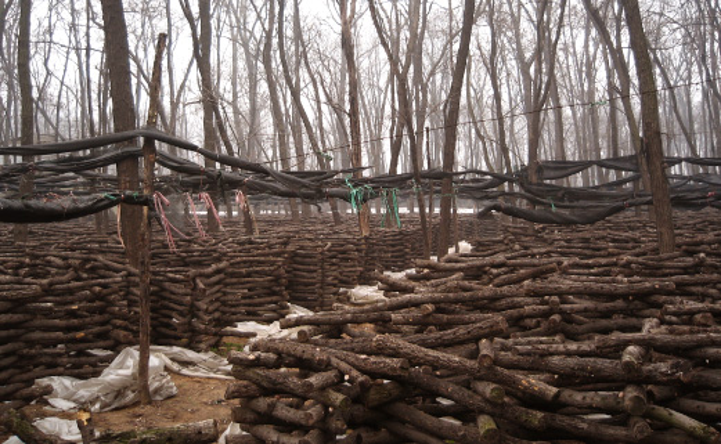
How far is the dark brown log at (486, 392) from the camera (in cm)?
291.4
